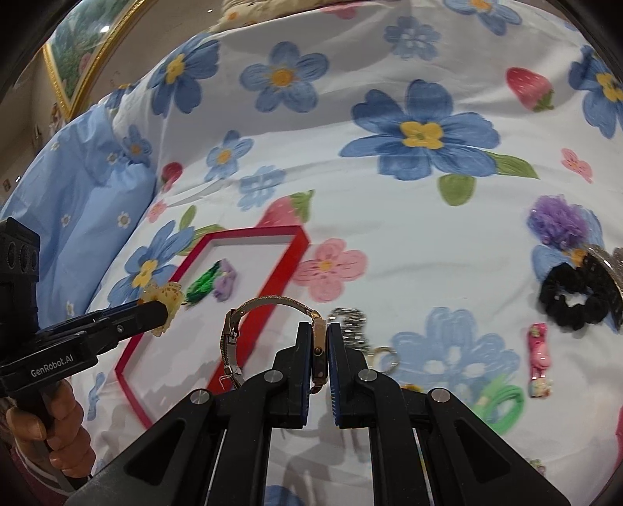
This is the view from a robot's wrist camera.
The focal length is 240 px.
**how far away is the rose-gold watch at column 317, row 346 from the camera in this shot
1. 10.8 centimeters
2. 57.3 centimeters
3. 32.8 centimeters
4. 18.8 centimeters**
1

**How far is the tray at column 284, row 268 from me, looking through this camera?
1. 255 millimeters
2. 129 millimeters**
1

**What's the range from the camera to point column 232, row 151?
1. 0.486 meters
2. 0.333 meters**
1

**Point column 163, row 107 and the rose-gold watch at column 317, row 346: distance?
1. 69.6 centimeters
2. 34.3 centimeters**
1

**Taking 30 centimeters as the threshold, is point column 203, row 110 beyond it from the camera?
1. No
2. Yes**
2

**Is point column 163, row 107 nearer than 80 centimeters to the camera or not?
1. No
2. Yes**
2

